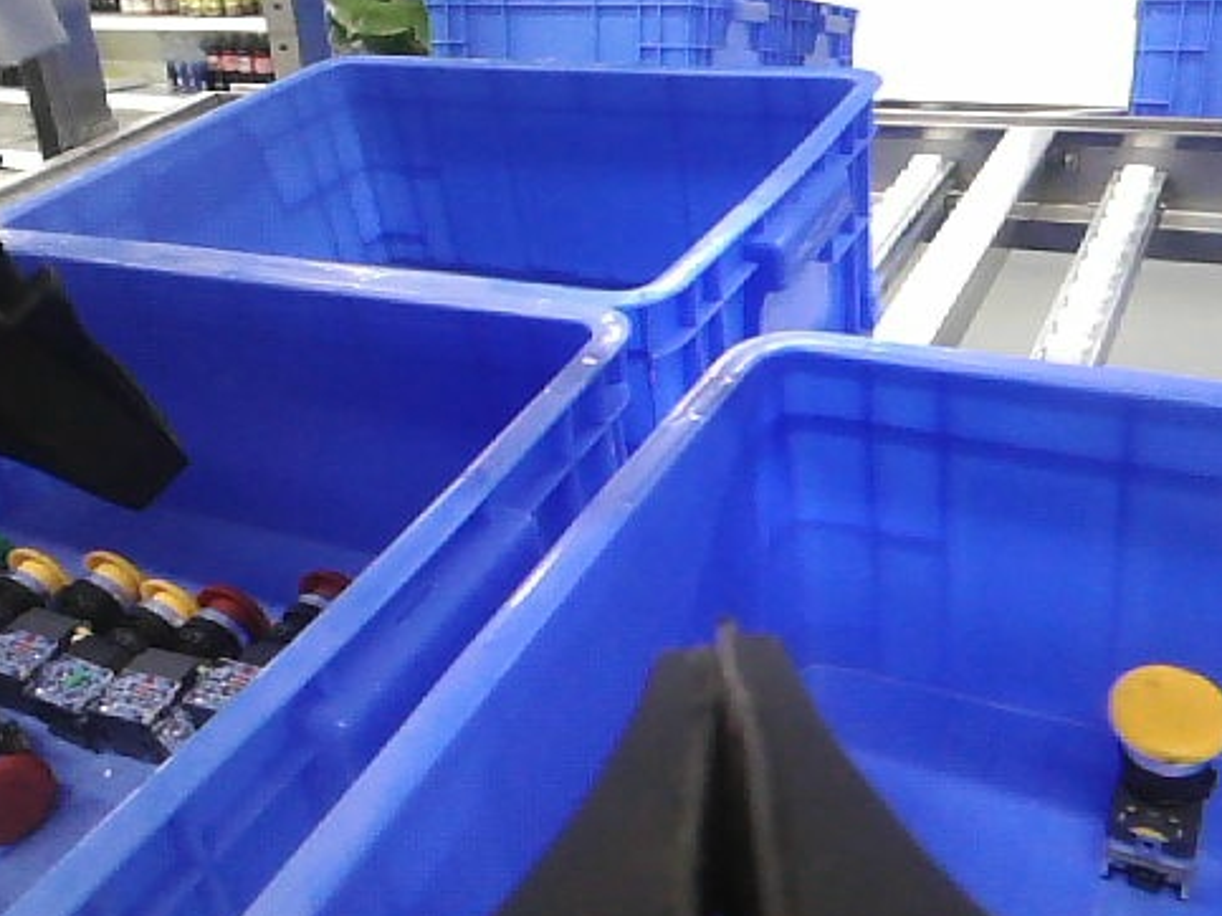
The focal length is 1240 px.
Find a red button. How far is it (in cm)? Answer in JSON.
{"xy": [3, 798], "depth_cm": 50.4}
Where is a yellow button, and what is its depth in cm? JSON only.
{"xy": [1172, 714], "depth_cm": 40.1}
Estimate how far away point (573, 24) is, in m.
1.61
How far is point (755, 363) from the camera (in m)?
0.46
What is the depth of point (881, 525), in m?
0.49
